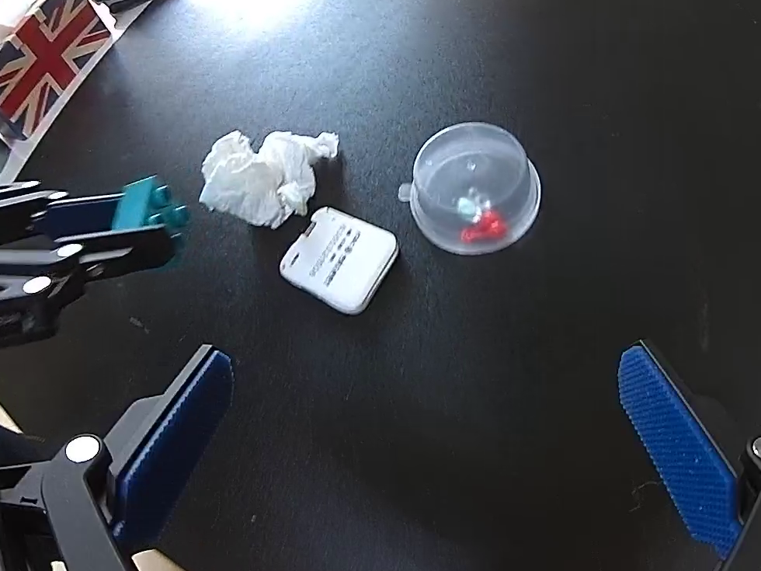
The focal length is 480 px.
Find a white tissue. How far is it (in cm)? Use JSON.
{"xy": [269, 185], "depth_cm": 22.6}
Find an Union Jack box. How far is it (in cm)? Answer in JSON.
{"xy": [19, 90], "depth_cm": 35.1}
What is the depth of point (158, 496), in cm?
6.7
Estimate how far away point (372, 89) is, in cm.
27.9
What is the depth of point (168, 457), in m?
0.07
